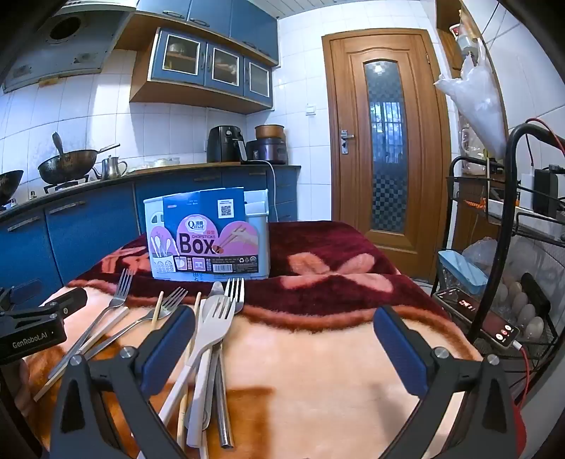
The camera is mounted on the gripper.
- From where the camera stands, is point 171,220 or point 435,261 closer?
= point 171,220
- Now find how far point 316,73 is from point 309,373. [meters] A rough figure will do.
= 1.86
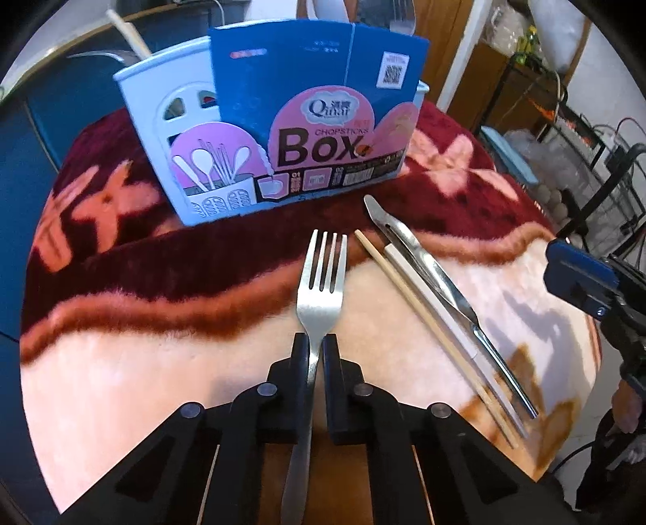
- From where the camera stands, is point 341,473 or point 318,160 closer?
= point 341,473
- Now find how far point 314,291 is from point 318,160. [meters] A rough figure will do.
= 0.08
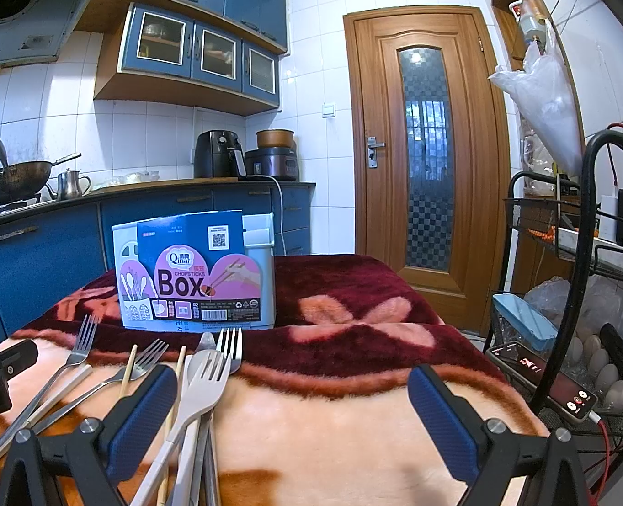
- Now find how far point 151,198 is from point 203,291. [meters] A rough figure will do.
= 0.71
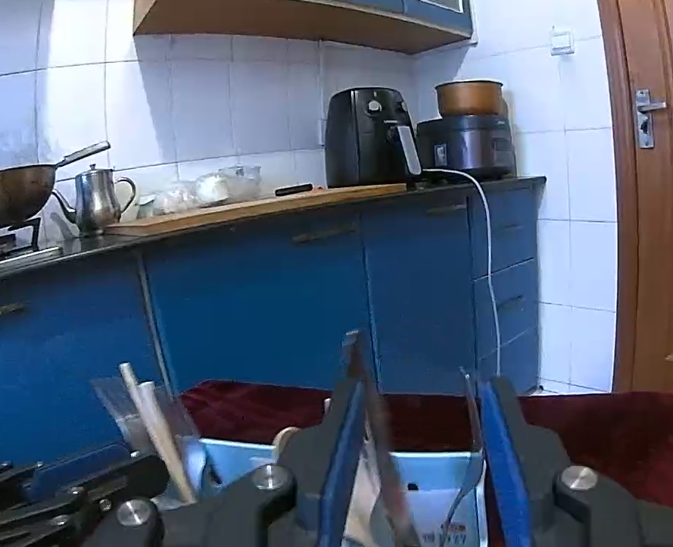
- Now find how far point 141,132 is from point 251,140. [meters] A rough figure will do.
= 0.34
